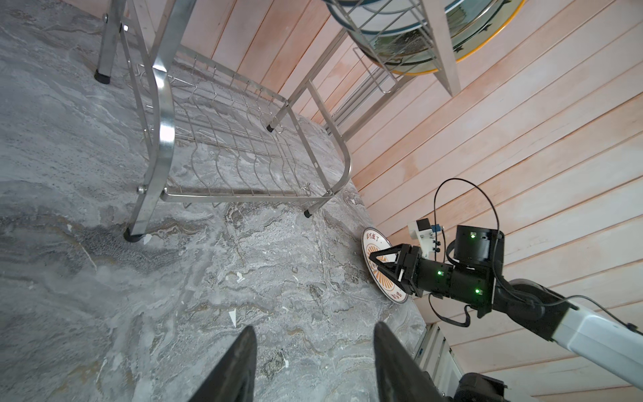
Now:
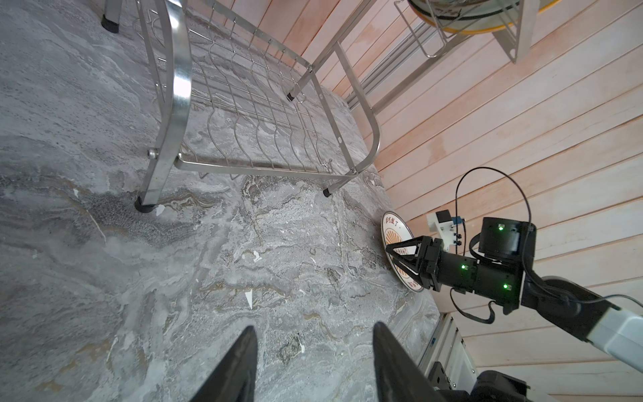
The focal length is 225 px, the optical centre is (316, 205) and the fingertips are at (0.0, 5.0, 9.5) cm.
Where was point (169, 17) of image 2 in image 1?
[155, 78]
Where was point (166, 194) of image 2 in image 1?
[153, 224]
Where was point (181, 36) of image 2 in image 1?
[165, 94]
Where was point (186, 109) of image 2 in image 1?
[170, 151]
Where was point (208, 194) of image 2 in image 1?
[193, 222]
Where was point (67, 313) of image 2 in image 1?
[60, 338]
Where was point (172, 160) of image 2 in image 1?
[159, 194]
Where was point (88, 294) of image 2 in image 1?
[80, 320]
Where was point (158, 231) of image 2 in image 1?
[145, 258]
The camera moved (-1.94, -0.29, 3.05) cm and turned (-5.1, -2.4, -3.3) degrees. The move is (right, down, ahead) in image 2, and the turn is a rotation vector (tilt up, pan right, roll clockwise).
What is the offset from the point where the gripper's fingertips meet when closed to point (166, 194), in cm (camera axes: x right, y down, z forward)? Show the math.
Match in image 1: (153, 224)
Lens distortion: small
Without the rotation = (153, 224) rotated by (5.1, 2.4, 3.3) degrees = (167, 195)
Disparity in x = 167 - 166 = 1 px, too small to triangulate
Estimated depth ~ 24.1 cm
Right of the camera = (x - centre x) * depth / focal length = (166 - 316) * 24.1 / 225 = -16.1 cm
Down from the camera = (y - centre y) * depth / focal length = (194 - 205) * 24.1 / 225 = -1.2 cm
From the fingertips = (right, down, depth) - fingertips = (-16.1, -1.2, 24.1) - (0.0, 5.0, 9.5) = (-16.1, -6.2, 14.6) cm
Would the fingertips close on that exact spot? no
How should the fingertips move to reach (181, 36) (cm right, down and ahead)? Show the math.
Match in image 1: (165, 94)
Lens distortion: small
Without the rotation = (165, 94) rotated by (5.1, 2.4, 3.3) degrees = (178, 63)
Disparity in y = 63 - 36 = 27 px
Pixels from centre = 63 - 205 = -142 px
Depth = (focal length * move down - pixels from centre * move ahead) / disparity = (225 * (-0.29) - (-142) * 3.05) / 27 = (-65.25 - (-433.1)) / 27 = 367.85 / 27 = 13.6 cm
Right of the camera ~ -8.1 cm
Down from the camera ~ -9.6 cm
From the fingertips = (right, down, depth) - fingertips = (-8.1, -9.6, 13.6) - (0.0, 5.0, 9.5) = (-8.1, -14.6, 4.1) cm
Would the fingertips close on that exact spot? no
